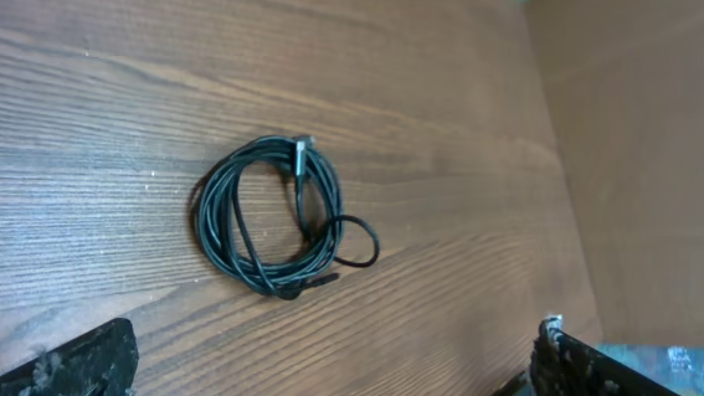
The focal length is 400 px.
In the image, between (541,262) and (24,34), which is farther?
(541,262)

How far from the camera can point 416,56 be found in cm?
56.9

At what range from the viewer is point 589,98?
35.31 inches

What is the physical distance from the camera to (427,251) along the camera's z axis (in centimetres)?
48.6

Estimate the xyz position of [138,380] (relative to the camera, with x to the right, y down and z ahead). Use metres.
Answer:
(-0.132, 0.113, 0.242)

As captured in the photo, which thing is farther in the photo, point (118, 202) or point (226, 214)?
point (226, 214)

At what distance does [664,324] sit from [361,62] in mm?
811

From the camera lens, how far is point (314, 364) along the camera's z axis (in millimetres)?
338

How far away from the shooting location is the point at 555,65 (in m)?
0.943

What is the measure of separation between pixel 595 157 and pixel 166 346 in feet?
3.042

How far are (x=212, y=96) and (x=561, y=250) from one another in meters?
0.742

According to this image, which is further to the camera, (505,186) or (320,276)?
(505,186)

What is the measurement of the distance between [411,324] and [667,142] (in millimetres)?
713

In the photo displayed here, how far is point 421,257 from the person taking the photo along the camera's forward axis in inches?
18.73

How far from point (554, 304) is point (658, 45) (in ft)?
1.839

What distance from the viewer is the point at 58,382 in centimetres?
6.8

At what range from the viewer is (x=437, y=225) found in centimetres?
51.4

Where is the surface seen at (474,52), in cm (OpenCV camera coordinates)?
(21.5, -25.5, 71.3)

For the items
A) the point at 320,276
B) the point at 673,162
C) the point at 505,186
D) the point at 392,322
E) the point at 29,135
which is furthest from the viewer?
the point at 673,162

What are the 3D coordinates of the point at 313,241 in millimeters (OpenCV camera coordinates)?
(-34, 39, 358)

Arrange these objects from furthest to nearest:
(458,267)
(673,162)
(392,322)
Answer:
(673,162) > (458,267) > (392,322)

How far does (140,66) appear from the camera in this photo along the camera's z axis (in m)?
0.286

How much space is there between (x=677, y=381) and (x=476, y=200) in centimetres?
62.3
